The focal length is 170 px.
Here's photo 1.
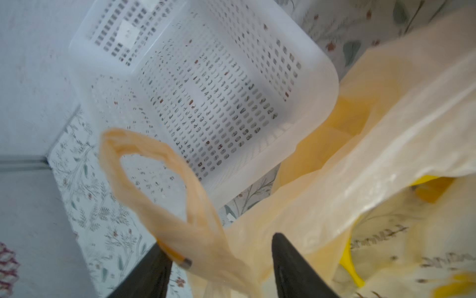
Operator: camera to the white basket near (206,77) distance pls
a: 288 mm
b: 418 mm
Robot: a
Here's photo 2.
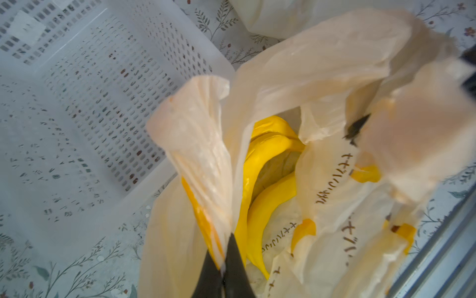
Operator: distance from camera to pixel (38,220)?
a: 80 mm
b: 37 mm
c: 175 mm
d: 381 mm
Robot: c
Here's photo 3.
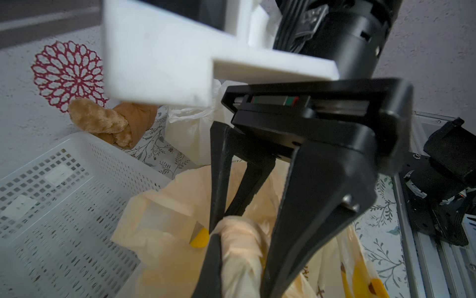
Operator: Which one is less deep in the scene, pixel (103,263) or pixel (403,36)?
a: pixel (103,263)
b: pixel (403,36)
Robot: a
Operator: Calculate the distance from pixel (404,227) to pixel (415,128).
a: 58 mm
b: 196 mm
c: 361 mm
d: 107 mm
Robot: c
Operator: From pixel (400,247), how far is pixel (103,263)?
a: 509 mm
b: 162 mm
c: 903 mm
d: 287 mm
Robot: a
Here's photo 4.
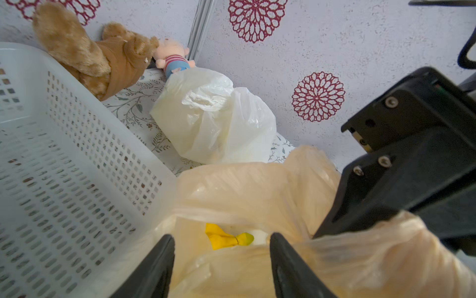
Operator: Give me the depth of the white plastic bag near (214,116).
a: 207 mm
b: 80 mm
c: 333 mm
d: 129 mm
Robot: c
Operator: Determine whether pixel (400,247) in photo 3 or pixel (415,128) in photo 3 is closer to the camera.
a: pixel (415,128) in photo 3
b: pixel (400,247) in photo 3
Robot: b
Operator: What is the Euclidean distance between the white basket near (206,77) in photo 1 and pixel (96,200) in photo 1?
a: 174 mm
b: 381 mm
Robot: b
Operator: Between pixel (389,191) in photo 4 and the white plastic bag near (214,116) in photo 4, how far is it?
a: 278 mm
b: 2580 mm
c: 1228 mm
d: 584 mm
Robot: a
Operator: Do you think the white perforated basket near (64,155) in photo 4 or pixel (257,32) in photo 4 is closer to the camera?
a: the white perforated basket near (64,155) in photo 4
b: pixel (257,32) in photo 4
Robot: a
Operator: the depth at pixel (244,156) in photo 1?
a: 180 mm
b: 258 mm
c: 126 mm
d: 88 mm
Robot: b
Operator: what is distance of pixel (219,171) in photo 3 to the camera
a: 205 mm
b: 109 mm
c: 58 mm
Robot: b
